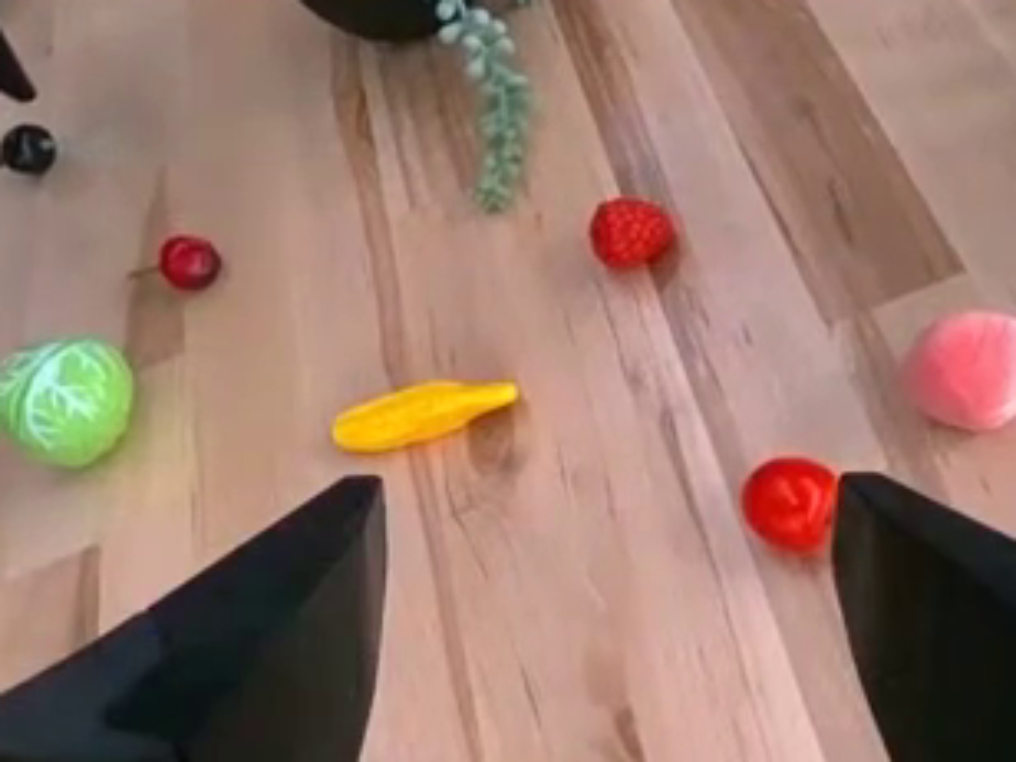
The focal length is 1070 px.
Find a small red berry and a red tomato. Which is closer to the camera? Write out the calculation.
Small red berry: pixel (628, 229), depth ≈ 34.6 cm
Red tomato: pixel (790, 486), depth ≈ 28.3 cm
Depths: 28.3 < 34.6
Closer to the camera: red tomato
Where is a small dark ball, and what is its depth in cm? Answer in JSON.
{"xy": [28, 146], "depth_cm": 51.2}
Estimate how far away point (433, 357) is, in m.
0.372
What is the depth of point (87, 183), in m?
0.502
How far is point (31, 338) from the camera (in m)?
0.461
